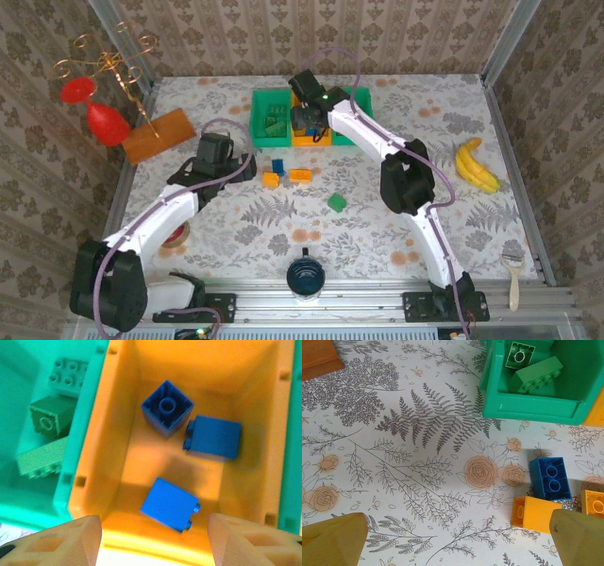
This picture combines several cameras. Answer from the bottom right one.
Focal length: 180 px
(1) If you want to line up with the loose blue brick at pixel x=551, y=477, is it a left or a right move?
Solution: Should be right.
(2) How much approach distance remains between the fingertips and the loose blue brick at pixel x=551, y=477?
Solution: Estimated 105mm.
